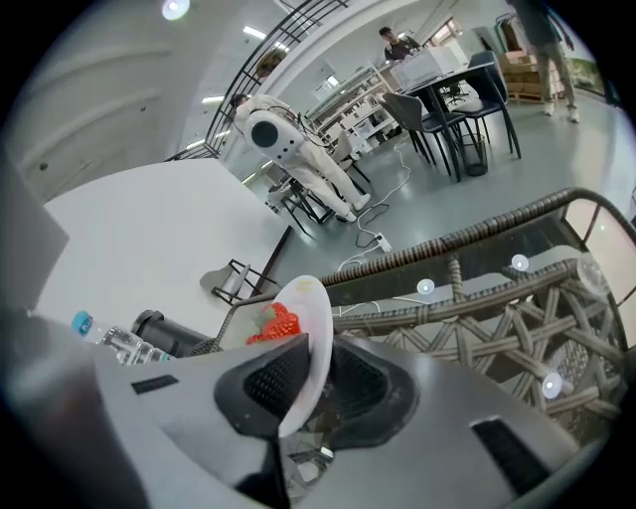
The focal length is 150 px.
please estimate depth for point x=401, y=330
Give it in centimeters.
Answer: 9.9 centimeters
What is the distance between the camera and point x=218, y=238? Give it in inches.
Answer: 69.1 inches
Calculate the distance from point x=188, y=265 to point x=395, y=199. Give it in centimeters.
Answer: 228.1 centimeters
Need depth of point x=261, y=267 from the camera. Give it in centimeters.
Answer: 212.0 centimeters
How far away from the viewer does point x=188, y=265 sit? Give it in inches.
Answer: 54.9 inches
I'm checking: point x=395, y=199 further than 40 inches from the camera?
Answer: Yes
